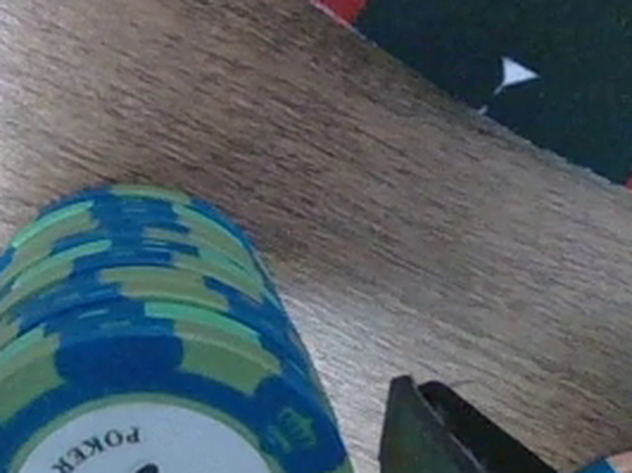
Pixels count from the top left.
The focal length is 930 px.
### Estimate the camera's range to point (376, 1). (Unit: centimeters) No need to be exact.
11 cm.

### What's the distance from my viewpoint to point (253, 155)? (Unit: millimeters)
119 mm.

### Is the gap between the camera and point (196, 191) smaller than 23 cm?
Yep.

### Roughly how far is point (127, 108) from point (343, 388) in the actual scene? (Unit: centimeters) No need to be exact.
5 cm.

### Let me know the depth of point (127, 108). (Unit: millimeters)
114 mm.

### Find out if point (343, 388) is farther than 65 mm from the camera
Yep.

